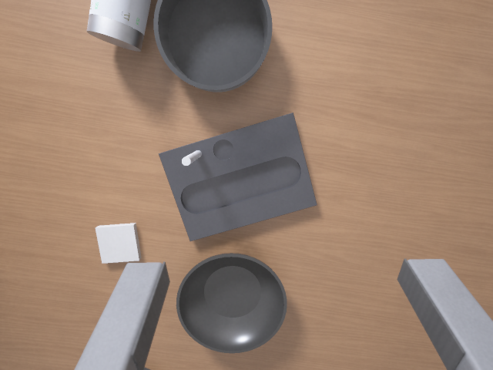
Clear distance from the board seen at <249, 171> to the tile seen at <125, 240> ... 2.3 inches
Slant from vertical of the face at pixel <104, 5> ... 83 deg
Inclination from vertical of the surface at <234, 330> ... 52 deg
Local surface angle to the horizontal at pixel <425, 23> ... 0 deg
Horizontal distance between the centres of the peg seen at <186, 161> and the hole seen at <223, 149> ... 1.1 inches
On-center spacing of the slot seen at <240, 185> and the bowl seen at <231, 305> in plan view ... 5.6 inches
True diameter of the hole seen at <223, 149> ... 0.9 inches
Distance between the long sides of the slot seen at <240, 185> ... 1.5 inches
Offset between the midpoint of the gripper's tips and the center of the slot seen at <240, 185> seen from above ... 1.0 inches
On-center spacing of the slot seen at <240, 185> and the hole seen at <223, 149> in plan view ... 1.8 inches
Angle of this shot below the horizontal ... 78 deg
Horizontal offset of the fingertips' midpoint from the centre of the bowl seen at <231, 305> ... 6.3 inches
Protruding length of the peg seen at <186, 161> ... 2.8 inches
